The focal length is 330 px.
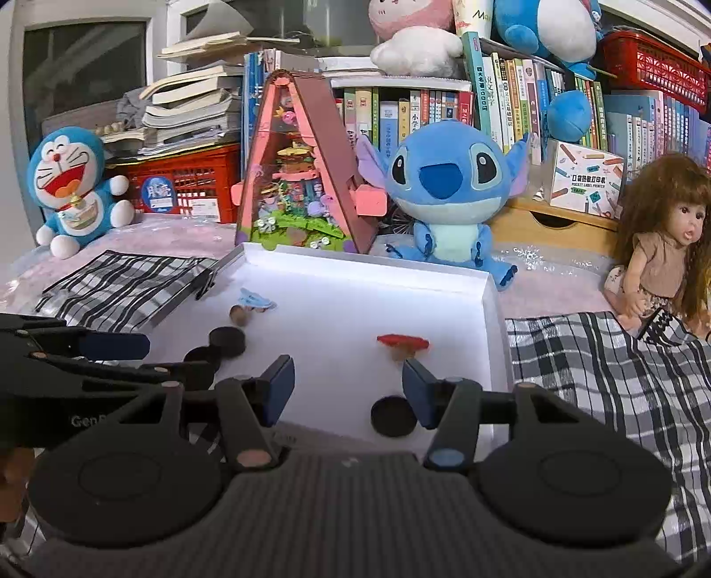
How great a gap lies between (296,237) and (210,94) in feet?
0.914

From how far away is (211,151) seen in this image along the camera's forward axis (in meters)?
0.463

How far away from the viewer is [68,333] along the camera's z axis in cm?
14.1

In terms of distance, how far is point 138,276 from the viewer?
0.392 metres

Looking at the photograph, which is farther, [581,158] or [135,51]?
[135,51]

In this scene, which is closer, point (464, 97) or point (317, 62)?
point (464, 97)

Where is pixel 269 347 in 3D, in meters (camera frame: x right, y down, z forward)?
(-0.072, 0.056, 0.283)

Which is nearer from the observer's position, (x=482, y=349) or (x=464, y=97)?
(x=482, y=349)

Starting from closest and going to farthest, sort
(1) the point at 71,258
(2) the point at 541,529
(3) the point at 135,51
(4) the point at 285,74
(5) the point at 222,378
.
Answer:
1. (2) the point at 541,529
2. (5) the point at 222,378
3. (4) the point at 285,74
4. (1) the point at 71,258
5. (3) the point at 135,51

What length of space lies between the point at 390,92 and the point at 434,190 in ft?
0.725

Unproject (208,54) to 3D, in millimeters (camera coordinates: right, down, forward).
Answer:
(-246, -394, 431)

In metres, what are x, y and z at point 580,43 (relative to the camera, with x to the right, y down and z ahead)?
(0.360, -0.375, 0.320)

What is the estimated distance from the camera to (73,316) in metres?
0.302

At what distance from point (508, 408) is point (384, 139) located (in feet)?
1.573

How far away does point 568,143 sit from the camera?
361 mm

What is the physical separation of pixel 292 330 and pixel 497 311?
0.191m

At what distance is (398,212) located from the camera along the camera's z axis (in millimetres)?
490

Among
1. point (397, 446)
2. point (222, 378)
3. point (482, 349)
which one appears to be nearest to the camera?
point (397, 446)

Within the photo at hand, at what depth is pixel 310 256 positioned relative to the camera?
38.3cm

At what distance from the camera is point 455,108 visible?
0.411m

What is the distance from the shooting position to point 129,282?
1.214ft

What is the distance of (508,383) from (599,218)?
352 mm

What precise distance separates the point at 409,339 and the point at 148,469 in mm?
250
